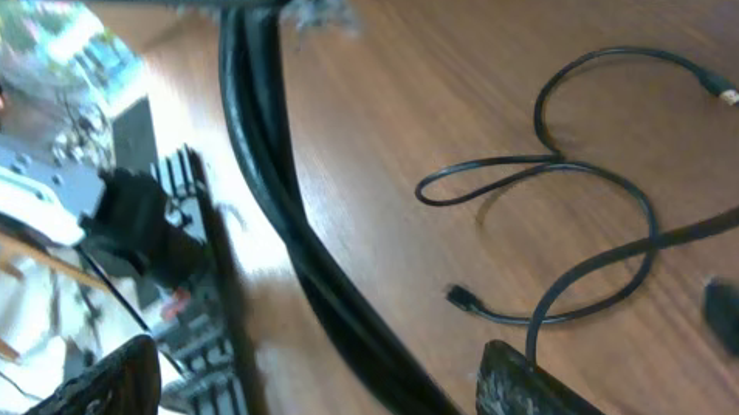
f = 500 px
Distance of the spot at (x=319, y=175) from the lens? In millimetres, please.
~565 millimetres
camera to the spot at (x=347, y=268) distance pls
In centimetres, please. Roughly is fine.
~49 centimetres
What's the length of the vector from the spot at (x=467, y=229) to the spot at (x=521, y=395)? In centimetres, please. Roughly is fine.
~39 centimetres
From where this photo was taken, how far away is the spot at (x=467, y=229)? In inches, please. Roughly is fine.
~18 inches
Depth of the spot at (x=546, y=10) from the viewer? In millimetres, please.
~552 millimetres
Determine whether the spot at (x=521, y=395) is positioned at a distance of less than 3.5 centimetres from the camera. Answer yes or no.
no
